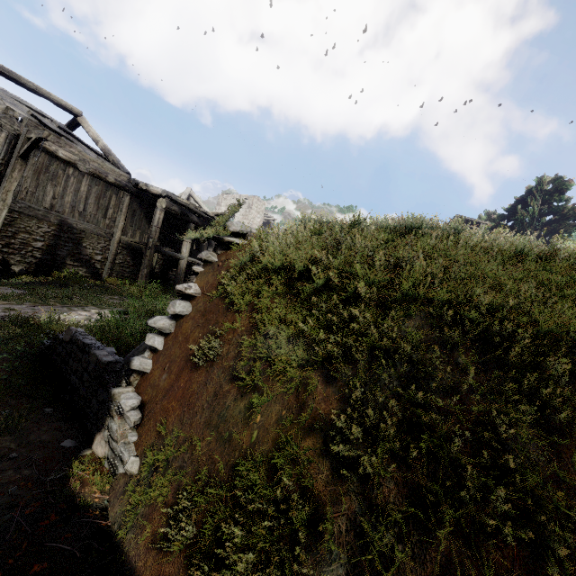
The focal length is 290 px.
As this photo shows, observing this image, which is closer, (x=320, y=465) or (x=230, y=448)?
(x=320, y=465)

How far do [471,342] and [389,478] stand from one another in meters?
1.04

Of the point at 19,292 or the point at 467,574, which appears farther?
the point at 19,292

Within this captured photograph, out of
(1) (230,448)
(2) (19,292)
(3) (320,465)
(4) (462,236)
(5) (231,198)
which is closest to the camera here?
(3) (320,465)

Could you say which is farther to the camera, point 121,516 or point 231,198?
point 231,198

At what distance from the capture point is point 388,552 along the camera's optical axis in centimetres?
144

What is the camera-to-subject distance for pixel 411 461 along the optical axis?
165 centimetres

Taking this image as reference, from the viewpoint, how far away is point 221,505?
186 cm

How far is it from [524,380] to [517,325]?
388 millimetres

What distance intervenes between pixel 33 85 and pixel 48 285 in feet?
35.9

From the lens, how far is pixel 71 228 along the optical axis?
1198cm

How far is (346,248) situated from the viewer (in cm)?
278

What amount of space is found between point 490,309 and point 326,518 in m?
1.75

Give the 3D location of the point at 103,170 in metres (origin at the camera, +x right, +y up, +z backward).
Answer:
(-8.28, 5.28, -12.95)

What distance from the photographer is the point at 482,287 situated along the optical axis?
207cm

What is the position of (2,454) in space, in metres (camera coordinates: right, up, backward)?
(-2.86, -1.66, -2.88)

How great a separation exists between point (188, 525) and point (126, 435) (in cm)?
149

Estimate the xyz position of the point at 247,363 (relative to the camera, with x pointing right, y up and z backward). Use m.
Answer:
(-0.38, -0.69, -2.64)

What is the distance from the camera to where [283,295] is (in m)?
2.96

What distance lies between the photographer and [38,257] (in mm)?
11102

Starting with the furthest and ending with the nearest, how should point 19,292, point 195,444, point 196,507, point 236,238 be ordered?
point 19,292 → point 236,238 → point 195,444 → point 196,507

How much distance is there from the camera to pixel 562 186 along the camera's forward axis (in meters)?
28.9

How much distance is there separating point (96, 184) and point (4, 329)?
9.63 m
